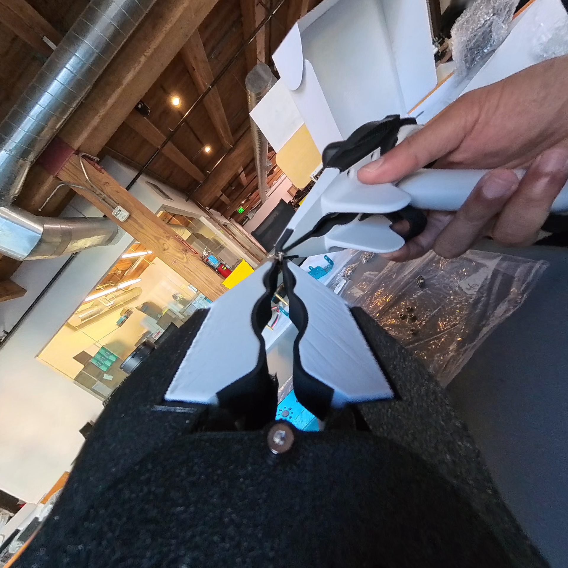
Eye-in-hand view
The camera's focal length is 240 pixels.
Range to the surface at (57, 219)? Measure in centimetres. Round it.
Around 258 centimetres

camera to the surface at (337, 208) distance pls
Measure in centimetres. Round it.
Around 15 centimetres

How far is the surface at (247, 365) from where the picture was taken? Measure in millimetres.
Around 72 millimetres

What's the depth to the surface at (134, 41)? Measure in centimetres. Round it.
Around 217 centimetres

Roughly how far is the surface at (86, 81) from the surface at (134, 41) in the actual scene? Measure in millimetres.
Around 641 millimetres

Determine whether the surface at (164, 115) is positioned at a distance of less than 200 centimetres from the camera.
No

